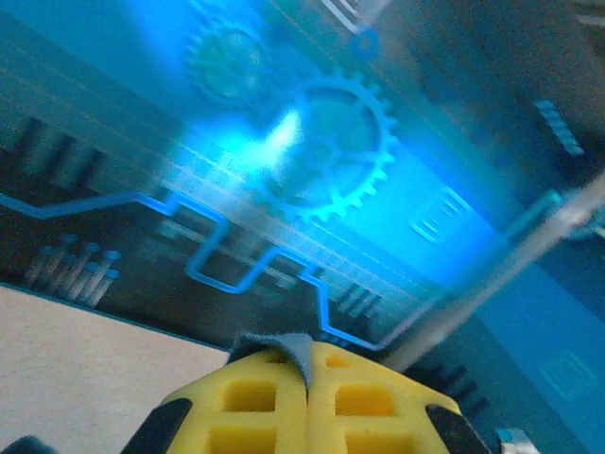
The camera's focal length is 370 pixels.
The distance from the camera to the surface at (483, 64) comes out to 623 mm.
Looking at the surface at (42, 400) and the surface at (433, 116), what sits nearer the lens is the surface at (42, 400).
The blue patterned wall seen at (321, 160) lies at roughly 653 mm from the camera.
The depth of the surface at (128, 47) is 484 mm.
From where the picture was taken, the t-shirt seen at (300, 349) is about 82 mm away.
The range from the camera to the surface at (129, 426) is 576 mm.
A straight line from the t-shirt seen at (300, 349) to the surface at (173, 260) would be 657 mm long.
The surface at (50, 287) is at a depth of 655 mm.
